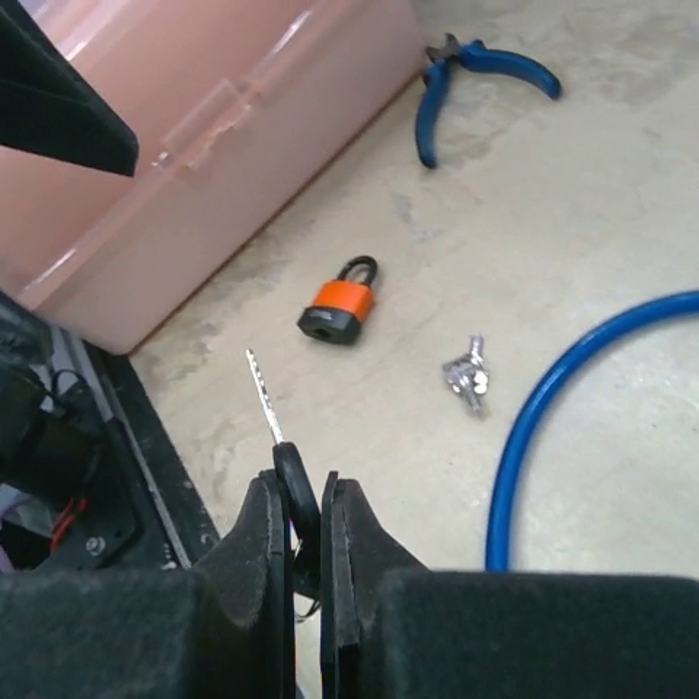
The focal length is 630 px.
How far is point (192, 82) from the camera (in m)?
0.469
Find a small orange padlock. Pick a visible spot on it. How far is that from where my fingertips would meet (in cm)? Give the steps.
Where the fingertips would meet: pixel (309, 512), depth: about 14.6 cm
Small orange padlock: pixel (332, 319), depth: about 44.1 cm
Forward = object depth - fingertip depth = 44.1 - 14.6 = 29.5 cm
Right of the fingertips: about 1.2 cm
Down from the fingertips: about -6.2 cm
Distance = sqrt(forward^2 + right^2 + down^2) = sqrt(29.5^2 + 1.2^2 + (-6.2)^2) = 30.2 cm
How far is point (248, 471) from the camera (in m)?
0.441
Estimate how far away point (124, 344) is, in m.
0.573
